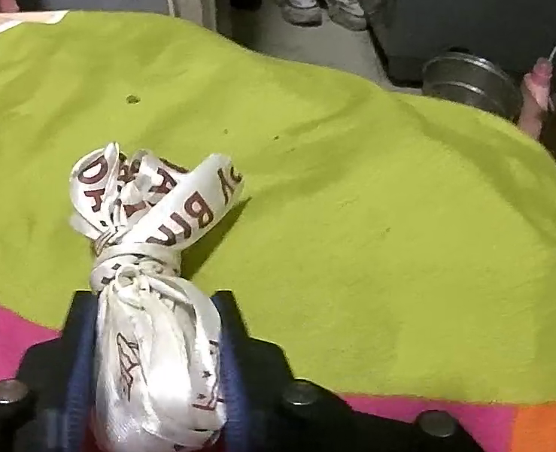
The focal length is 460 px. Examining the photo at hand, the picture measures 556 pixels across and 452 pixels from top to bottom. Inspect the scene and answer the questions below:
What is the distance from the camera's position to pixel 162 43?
231 millimetres

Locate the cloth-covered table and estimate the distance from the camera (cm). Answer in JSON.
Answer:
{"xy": [377, 210], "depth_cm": 14.2}

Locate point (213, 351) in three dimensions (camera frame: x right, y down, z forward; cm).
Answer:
(-1.3, 2.8, 10.0)

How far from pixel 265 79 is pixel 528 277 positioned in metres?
0.14

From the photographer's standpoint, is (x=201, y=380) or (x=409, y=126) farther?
(x=409, y=126)

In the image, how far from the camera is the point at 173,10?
595mm

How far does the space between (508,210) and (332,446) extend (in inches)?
3.79

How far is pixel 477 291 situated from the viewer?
123 mm

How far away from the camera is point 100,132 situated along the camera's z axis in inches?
7.21

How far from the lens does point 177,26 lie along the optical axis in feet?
0.81

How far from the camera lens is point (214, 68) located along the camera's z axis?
211 mm

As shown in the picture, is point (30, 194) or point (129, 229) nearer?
point (129, 229)

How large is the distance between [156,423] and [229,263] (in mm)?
60

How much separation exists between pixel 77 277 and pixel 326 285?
0.258 feet

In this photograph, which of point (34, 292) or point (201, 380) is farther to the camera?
point (34, 292)

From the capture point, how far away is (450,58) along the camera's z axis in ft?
2.99

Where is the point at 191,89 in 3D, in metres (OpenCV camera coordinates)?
(-0.038, -0.061, 0.200)

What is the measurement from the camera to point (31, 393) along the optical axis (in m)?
0.07
